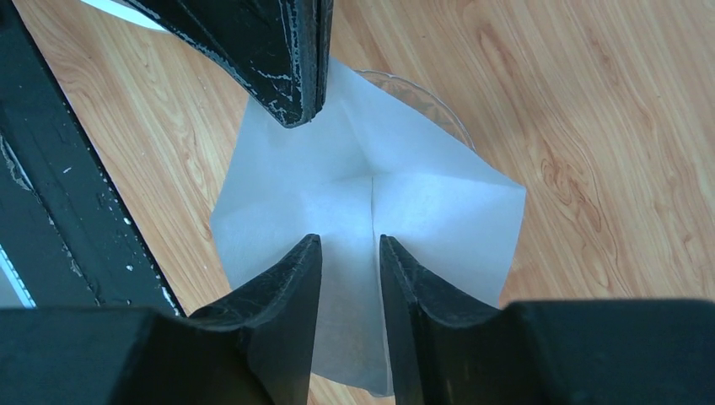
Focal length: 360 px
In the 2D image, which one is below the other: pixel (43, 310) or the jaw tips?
In the 2D image, pixel (43, 310) is below the jaw tips.

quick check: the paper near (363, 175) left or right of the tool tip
Relative to the gripper, the paper near (363, 175) is on the right.

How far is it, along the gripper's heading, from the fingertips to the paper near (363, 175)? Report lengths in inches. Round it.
In the pointing direction, the distance still to close between the jaws and the paper near (363, 175) is 1 in.

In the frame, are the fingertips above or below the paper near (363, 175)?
The fingertips appear below the paper near (363, 175) in the frame.

